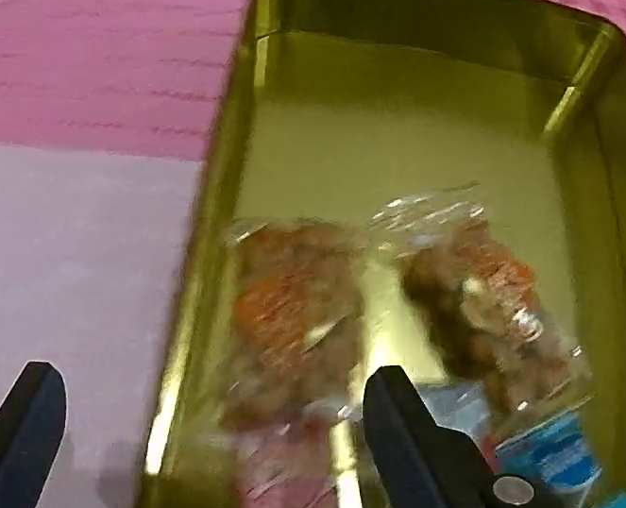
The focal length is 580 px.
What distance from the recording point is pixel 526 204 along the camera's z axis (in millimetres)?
236

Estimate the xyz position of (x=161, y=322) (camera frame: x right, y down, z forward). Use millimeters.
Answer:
(-53, 24, 199)

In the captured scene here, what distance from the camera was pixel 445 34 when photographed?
0.25 metres

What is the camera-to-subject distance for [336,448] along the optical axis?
16.3 cm

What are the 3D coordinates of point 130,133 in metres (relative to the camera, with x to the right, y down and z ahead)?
(-0.076, -0.051, 0.233)

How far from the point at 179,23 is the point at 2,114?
0.320 ft

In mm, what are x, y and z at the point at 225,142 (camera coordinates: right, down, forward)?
(-28, -37, 187)

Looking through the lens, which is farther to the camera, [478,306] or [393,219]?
[393,219]

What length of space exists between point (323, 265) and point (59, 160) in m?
0.12

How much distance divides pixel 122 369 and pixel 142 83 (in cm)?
13.0

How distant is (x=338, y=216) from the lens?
0.22 m

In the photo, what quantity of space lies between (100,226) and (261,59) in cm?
10.3

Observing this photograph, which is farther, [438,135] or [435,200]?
[438,135]

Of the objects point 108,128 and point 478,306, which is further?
point 108,128

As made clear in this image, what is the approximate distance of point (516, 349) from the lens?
0.18 m

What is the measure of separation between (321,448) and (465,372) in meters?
0.06

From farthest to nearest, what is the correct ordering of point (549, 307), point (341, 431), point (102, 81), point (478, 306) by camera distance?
point (102, 81) > point (549, 307) > point (478, 306) > point (341, 431)

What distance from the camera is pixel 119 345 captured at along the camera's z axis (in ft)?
0.64

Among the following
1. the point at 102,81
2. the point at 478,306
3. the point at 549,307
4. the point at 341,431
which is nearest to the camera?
the point at 341,431

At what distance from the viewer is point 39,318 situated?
19.4 cm

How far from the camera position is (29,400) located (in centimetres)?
9.0

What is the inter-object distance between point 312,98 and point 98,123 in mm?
93

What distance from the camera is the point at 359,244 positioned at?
8.61 inches
